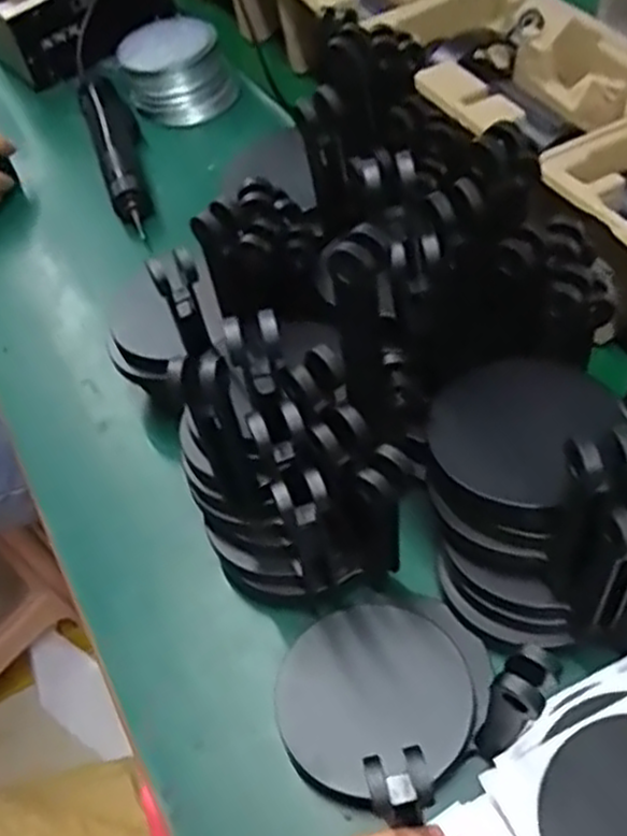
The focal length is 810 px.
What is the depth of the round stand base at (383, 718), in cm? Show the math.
Opposite edges: (274, 699), (488, 699)
Actual size across the line of sight: about 11.2 cm
Size in pixels = 488 - 274 = 214 px
Depth = focal length * actual size / size in pixels = 810 * 11.2 / 214 = 42.4 cm
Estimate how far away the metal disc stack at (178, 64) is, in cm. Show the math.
Opposite edges: (154, 20), (200, 124)
Actual size across the line of sight: about 11.3 cm
Size in pixels = sqrt((200 - 154)^2 + (124 - 20)^2) = 114 px
Depth = focal length * actual size / size in pixels = 810 * 11.3 / 114 = 80.3 cm
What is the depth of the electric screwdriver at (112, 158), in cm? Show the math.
Opposite edges: (91, 74), (144, 241)
Actual size across the line of sight: about 16.5 cm
Size in pixels = sqrt((144 - 91)^2 + (241 - 74)^2) = 175 px
Depth = focal length * actual size / size in pixels = 810 * 16.5 / 175 = 76.4 cm
